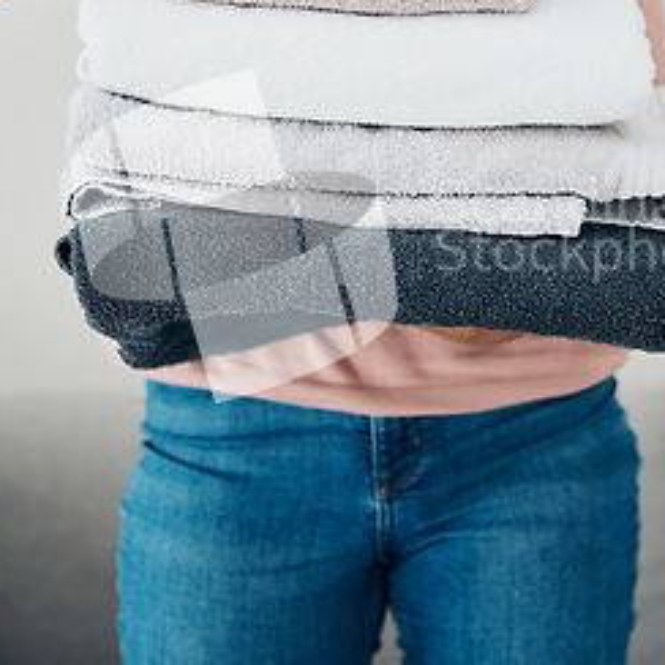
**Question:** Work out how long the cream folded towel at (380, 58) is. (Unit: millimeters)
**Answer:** Probably 322 mm.

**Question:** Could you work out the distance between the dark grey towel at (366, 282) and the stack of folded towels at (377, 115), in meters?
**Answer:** The distance is about 0.100 m.

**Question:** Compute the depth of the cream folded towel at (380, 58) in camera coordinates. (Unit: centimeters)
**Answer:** Depth: 91.2 cm.

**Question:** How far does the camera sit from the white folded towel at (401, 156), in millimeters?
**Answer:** Somewhere near 935 mm.

